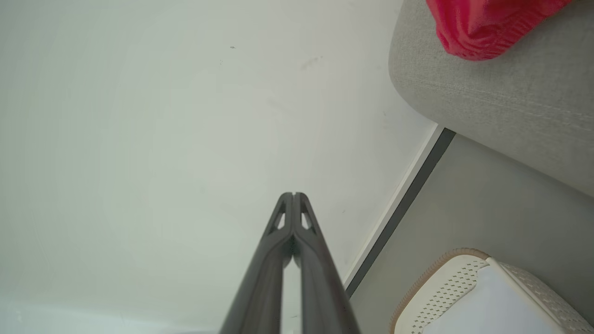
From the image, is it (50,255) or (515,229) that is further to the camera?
(50,255)

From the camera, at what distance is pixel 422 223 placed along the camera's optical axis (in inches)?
26.05

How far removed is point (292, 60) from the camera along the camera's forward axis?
0.49m

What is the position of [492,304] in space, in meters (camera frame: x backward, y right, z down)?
(-0.366, 0.337, 0.202)

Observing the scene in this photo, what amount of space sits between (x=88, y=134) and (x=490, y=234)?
94.6cm

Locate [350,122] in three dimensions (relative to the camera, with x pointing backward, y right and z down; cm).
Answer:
(-56.1, 13.7, -15.9)

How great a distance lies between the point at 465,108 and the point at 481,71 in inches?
1.81

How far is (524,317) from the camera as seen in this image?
1.060 ft

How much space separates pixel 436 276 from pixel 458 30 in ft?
1.30

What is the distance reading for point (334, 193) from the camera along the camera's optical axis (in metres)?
0.65

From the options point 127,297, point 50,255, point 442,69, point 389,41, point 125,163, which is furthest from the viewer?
point 127,297

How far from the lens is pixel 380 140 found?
588 mm

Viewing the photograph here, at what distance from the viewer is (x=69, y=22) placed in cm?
41.4

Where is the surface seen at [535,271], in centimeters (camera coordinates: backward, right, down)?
(-37.7, 43.1, 15.3)

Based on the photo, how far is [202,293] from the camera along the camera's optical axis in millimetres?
812

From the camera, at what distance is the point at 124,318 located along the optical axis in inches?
33.65

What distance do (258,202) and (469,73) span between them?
0.54 m

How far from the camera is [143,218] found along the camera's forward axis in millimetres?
647

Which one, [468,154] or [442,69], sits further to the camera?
[468,154]

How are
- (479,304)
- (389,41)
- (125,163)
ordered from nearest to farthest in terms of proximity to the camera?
(479,304), (389,41), (125,163)

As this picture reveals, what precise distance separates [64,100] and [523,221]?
1000 mm

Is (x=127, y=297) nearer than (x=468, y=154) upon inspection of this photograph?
No

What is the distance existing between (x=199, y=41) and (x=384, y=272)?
2.760ft
